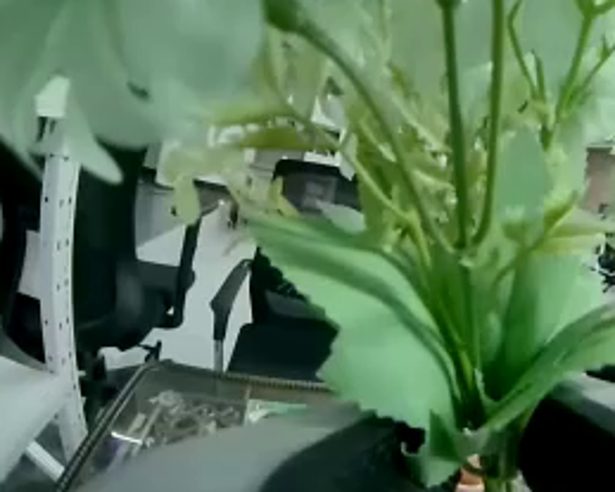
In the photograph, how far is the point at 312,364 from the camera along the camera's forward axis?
1041mm

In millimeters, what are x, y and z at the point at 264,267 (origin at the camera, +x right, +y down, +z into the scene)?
(-132, 66, 1184)

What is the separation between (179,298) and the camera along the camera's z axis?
3.900ft

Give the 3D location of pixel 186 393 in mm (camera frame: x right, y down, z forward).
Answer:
(-189, 216, 563)

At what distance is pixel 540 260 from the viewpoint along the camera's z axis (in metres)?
0.076

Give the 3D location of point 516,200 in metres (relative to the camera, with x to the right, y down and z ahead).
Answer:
(0.047, -0.010, 0.073)

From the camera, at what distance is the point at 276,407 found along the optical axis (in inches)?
20.84

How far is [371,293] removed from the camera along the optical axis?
84mm

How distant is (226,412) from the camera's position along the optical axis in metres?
0.530

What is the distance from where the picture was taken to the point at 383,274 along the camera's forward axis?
8.5cm

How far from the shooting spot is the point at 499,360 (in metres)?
0.082

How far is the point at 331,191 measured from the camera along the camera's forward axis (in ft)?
4.036
